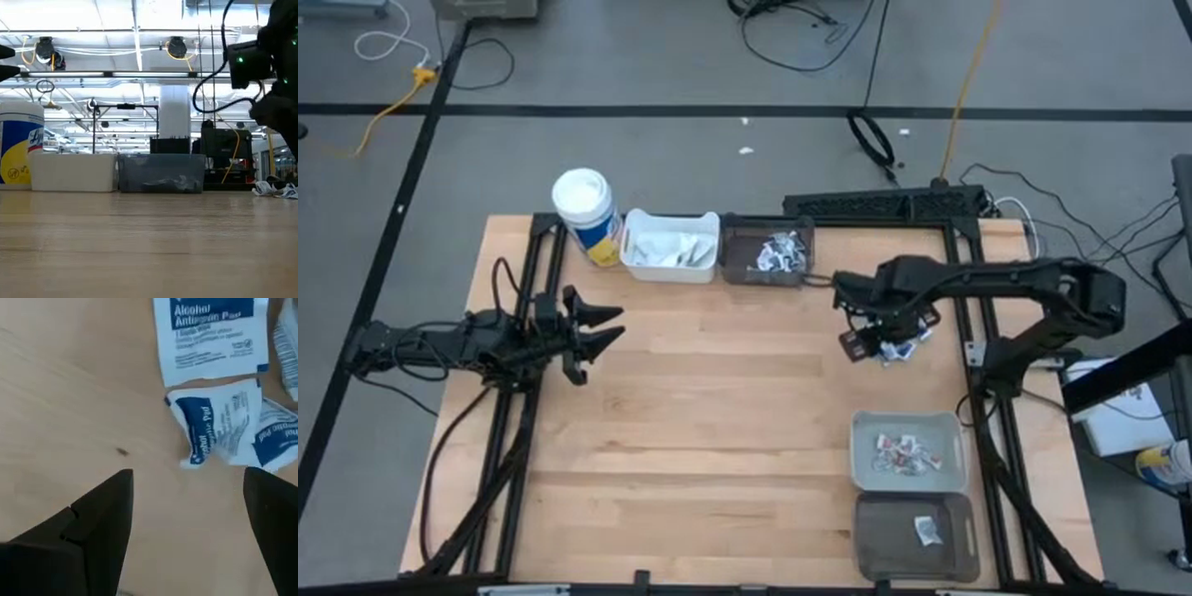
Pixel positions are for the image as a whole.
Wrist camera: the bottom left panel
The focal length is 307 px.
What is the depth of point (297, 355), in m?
0.133
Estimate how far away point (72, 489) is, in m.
0.169
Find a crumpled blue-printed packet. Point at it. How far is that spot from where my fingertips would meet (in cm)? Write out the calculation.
Where the fingertips would meet: pixel (188, 479), depth: about 10.9 cm
Crumpled blue-printed packet: pixel (212, 421), depth: about 14.3 cm
Forward = object depth - fingertip depth = 14.3 - 10.9 = 3.4 cm
Right of the fingertips: about 1.4 cm
Down from the fingertips: about -2.1 cm
Distance = sqrt(forward^2 + right^2 + down^2) = sqrt(3.4^2 + 1.4^2 + (-2.1)^2) = 4.2 cm
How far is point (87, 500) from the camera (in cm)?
7.6
